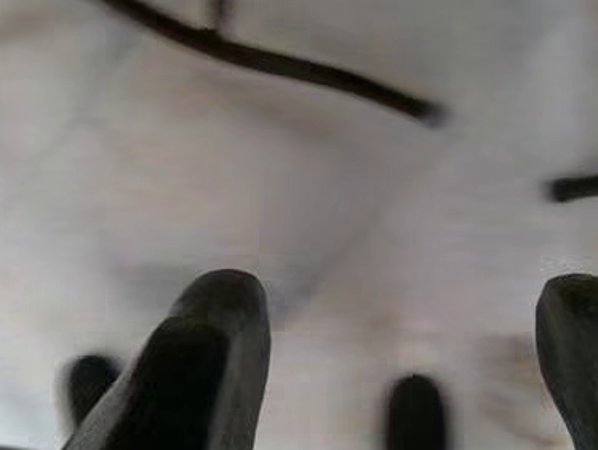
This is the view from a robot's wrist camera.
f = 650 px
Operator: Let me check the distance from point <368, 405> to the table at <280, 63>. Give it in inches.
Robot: 13.2 in
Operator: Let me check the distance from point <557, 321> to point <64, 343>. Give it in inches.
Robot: 25.3 in
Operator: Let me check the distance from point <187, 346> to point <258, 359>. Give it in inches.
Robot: 0.9 in
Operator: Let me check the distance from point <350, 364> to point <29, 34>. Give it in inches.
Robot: 21.2 in
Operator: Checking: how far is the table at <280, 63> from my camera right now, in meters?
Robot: 0.598 m
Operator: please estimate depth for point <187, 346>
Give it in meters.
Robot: 0.069 m
